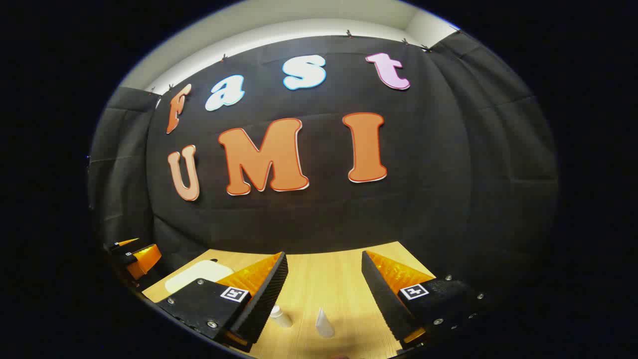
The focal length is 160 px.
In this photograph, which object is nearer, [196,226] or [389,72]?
[389,72]

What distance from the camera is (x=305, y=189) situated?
2.043 ft

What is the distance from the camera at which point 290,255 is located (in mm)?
724

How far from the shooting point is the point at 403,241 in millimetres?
709

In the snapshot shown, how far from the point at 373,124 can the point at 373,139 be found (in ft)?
0.223

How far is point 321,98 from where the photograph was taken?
543 mm

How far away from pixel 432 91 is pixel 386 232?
0.838 metres

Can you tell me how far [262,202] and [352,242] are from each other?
0.453m

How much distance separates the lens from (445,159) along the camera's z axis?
0.541m

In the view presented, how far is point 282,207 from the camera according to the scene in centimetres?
64.0

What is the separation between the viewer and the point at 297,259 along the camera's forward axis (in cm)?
68.2

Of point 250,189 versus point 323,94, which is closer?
point 323,94

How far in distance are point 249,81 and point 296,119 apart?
0.333m

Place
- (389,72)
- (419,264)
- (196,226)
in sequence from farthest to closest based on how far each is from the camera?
(196,226) → (389,72) → (419,264)

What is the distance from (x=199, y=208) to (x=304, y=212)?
0.530 meters

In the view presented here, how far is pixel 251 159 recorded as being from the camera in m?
0.581

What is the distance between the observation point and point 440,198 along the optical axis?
0.580 m

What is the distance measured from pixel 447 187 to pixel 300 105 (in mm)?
747

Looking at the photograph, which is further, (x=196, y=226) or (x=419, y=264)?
(x=196, y=226)

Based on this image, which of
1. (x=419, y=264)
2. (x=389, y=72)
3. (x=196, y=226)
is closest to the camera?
(x=419, y=264)

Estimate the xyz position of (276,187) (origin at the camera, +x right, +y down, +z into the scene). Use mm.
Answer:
(-169, 14, 612)

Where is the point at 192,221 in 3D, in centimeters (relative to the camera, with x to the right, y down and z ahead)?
(-68.0, 22.1, 62.6)

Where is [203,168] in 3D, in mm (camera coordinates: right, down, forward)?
(-520, -80, 571)
